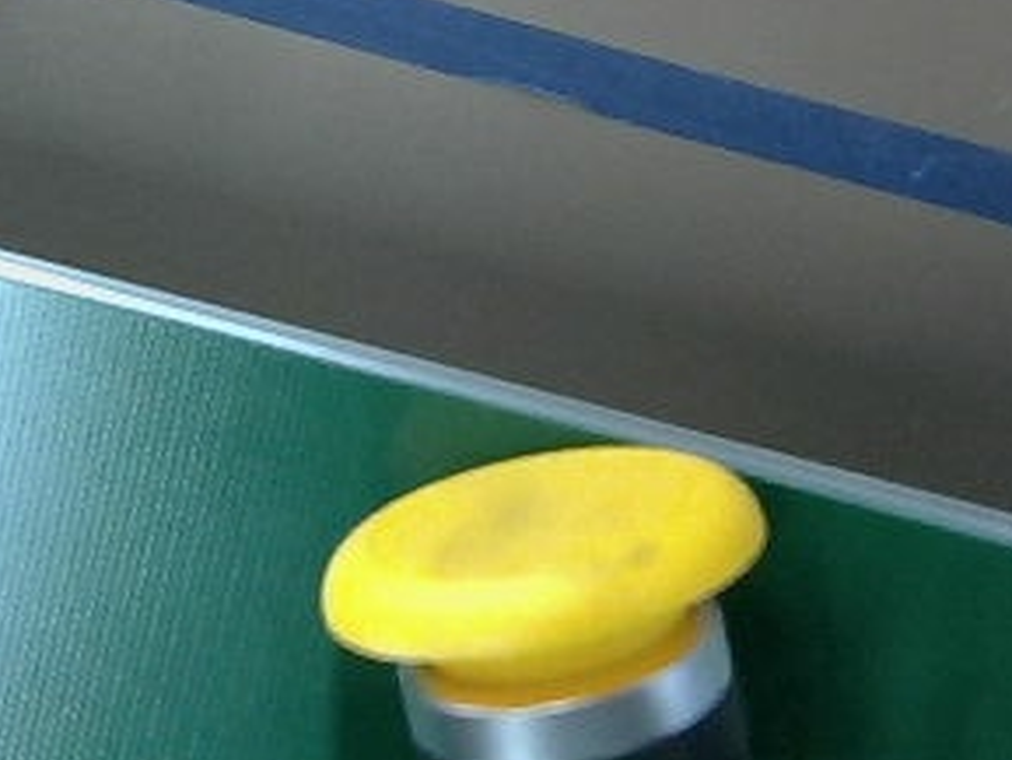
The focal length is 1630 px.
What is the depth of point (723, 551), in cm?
15.2
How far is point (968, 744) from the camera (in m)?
0.165
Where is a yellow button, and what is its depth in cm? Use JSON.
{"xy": [537, 572], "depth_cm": 14.6}
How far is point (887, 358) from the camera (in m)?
0.235
